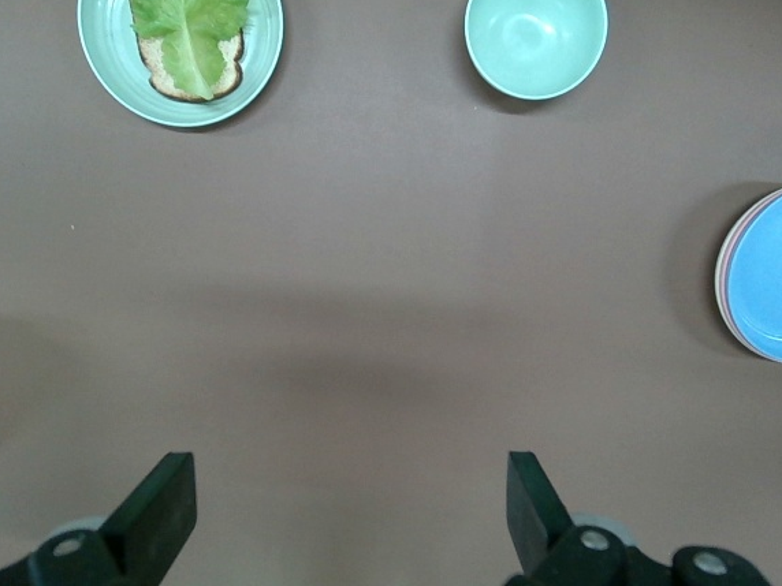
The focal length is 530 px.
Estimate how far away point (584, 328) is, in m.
0.580
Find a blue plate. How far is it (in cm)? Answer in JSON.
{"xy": [777, 271], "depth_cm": 56.1}
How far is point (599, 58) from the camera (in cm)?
54.3
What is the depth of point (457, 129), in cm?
55.1
